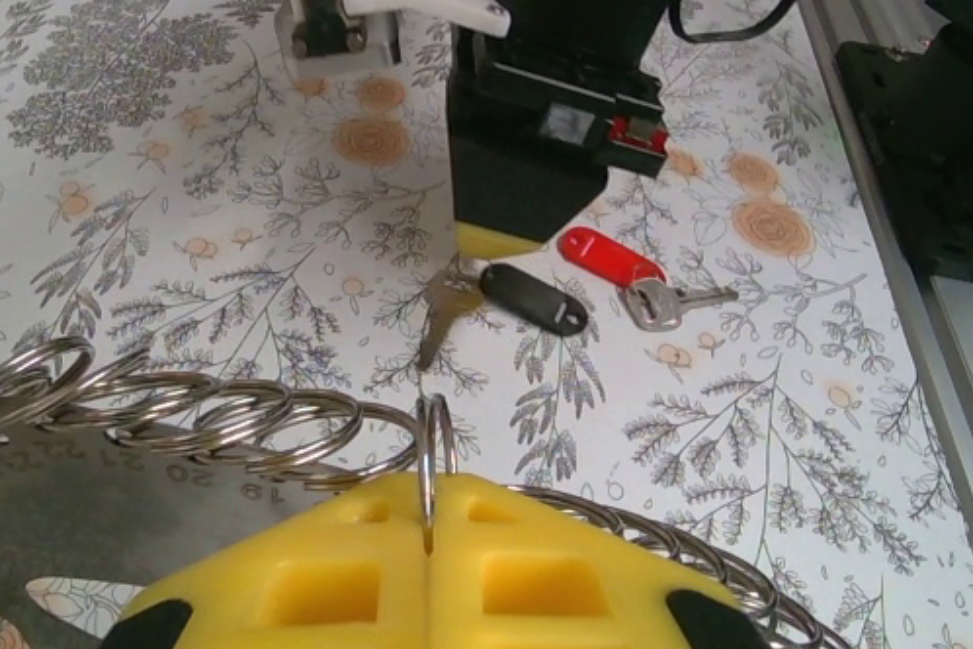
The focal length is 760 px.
1. Is pulling the red-headed key at pixel (612,259) to the left in the photo a way to move it away from the aluminium rail at pixel (934,290)?
yes
2. In a right-to-left scan of the image, is the aluminium rail at pixel (934,290) met after or before the midpoint?
before
